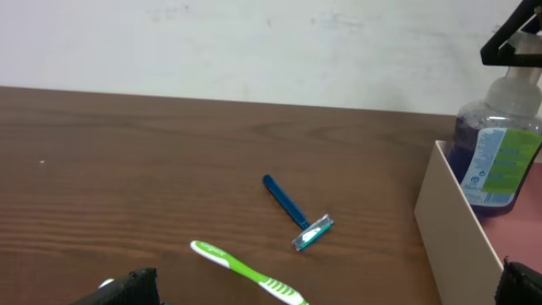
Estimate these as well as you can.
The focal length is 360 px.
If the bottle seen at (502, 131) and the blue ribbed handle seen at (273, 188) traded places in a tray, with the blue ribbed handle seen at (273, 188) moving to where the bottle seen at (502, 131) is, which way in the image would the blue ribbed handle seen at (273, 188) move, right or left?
right
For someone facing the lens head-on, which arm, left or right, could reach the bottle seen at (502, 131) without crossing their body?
left
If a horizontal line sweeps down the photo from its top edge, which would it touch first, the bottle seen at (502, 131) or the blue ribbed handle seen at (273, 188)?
the bottle
